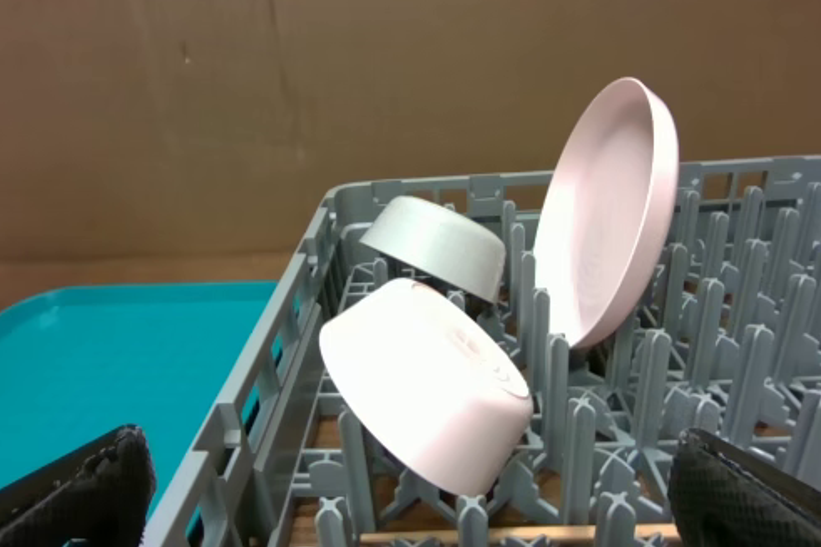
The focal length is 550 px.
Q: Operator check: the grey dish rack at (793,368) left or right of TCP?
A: Right.
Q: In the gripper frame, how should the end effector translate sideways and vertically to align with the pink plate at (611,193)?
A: Right by 13.9 centimeters, down by 4.5 centimeters.
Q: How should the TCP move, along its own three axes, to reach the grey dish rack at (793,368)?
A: Right by 25.0 centimeters, down by 14.1 centimeters, forward by 22.0 centimeters.
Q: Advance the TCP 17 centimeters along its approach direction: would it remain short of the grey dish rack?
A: Yep.
